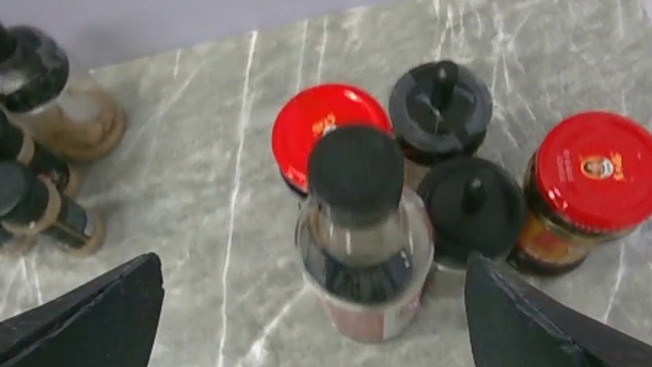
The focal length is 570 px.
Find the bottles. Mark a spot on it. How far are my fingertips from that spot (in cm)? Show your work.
Where the fingertips would meet: at (309, 269), depth ~ 14.9 cm
Bottles: at (355, 236), depth ~ 20.5 cm
Ahead = object depth - fingertip depth = 20.5 - 14.9 = 5.6 cm
Right of the fingertips ~ 1.5 cm
Down from the fingertips ~ -0.5 cm
Distance = sqrt(ahead**2 + right**2 + down**2) = sqrt(5.6**2 + 1.5**2 + (-0.5)**2) = 5.8 cm
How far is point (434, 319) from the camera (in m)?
0.408
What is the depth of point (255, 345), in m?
0.413
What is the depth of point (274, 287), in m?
0.426
